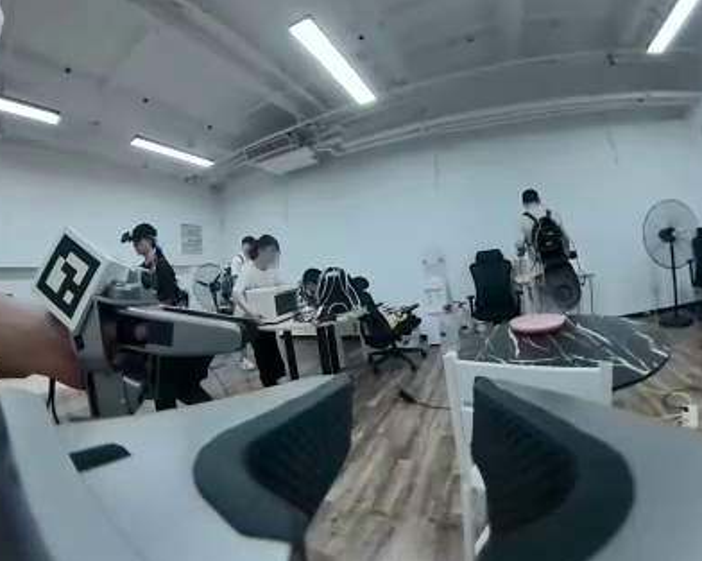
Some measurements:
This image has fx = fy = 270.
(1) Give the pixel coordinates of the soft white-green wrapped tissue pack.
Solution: I can't see the soft white-green wrapped tissue pack here.
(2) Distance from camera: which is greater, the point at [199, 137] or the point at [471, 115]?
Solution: The point at [199, 137], it's more distant.
